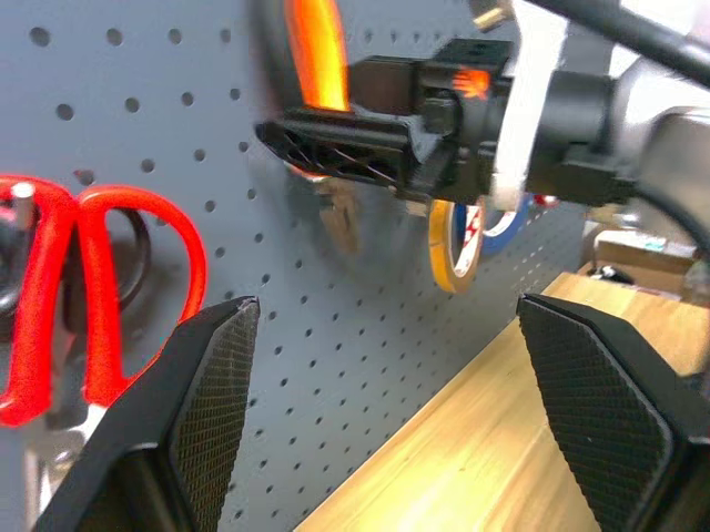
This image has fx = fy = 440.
Does the spot at pixel (x=439, y=114) or the spot at pixel (x=540, y=348) sit farther from the camera? the spot at pixel (x=439, y=114)
Does the spot at pixel (x=413, y=385) lie beyond 90 cm of the camera? (Y/N) N
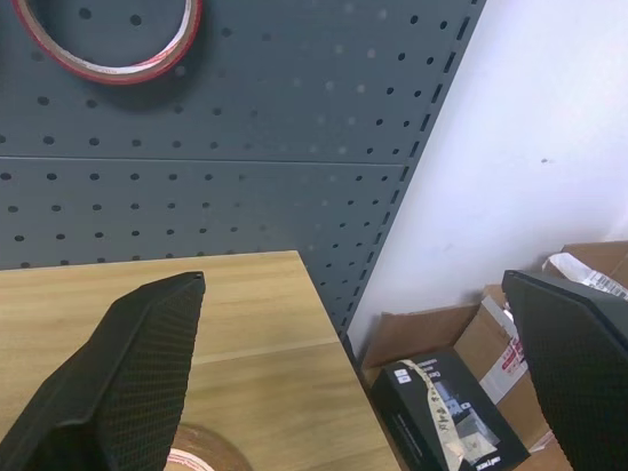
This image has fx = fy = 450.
Does the spot at pixel (x=378, y=319) or the spot at pixel (x=171, y=110) sit farther from the camera? the spot at pixel (x=378, y=319)
Does the spot at pixel (x=423, y=402) lie beyond 200 cm of the camera? (Y/N) N
